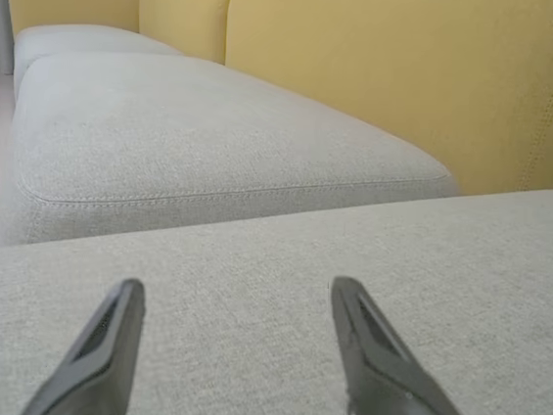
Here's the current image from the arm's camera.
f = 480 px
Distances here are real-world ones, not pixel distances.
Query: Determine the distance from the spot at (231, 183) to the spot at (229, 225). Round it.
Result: 18 centimeters
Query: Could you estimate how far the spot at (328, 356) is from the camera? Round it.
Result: 18 centimeters
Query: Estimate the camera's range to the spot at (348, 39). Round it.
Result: 95 centimeters
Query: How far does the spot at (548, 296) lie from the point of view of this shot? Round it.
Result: 24 centimeters
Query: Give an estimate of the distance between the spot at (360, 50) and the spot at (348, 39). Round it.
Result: 5 centimeters
